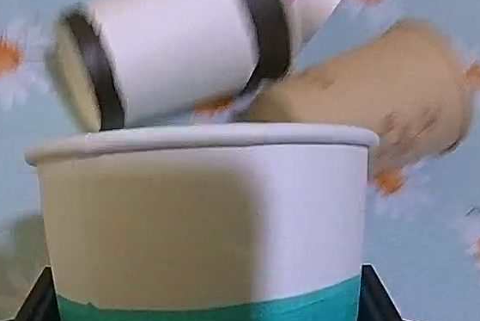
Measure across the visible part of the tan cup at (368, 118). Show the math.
True span ≈ 5.9 cm
Endpoints: (338, 54), (394, 172)
Span in the image = √((394 − 338)² + (172 − 54)²) = 131 px
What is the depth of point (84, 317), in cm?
8.5
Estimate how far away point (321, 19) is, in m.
0.261
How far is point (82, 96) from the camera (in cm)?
21.9
